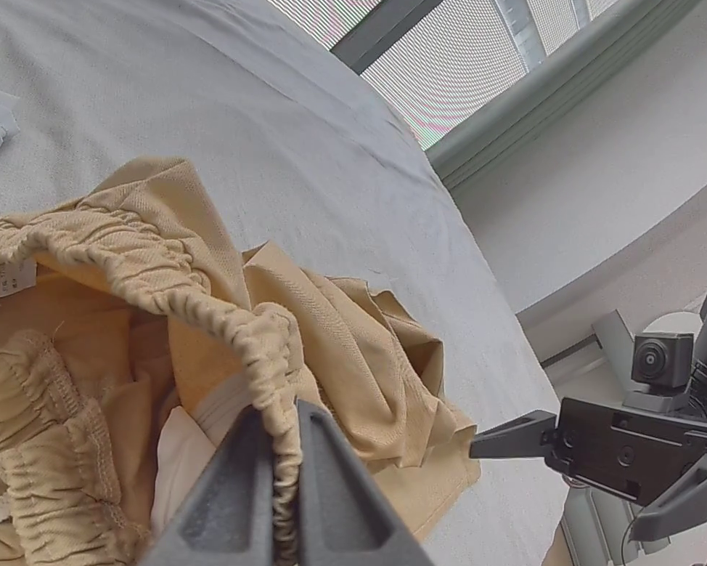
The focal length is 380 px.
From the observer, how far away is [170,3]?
0.38 meters

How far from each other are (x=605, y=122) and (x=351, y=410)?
87.91 inches

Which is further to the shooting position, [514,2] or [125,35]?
[514,2]

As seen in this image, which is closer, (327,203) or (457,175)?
(327,203)

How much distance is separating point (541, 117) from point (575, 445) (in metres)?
2.01

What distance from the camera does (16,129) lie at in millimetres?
151

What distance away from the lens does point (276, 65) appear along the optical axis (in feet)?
1.96

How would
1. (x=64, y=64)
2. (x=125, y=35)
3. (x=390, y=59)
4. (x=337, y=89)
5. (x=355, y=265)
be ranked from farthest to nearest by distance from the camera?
(x=390, y=59)
(x=337, y=89)
(x=355, y=265)
(x=125, y=35)
(x=64, y=64)

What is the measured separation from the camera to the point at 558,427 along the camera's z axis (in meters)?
0.23

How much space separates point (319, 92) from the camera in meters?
0.72

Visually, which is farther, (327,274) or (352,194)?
(352,194)

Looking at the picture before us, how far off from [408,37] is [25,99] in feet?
4.89

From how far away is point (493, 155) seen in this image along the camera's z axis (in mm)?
1914

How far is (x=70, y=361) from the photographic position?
121 mm

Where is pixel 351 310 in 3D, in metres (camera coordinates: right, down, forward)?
(-0.001, 0.017, 0.239)

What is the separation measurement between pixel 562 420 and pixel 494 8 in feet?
5.52

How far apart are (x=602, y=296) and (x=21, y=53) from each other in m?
2.66

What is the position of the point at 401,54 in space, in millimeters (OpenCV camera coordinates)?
(231, -917, 1376)

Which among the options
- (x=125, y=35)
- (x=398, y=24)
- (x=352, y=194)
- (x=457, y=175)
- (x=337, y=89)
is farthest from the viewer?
(x=457, y=175)

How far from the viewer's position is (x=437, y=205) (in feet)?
3.44

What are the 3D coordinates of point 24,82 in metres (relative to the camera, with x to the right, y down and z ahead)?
(-0.221, -0.130, 0.168)

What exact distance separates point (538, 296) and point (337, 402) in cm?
197.0

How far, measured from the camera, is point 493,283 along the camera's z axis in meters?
1.16
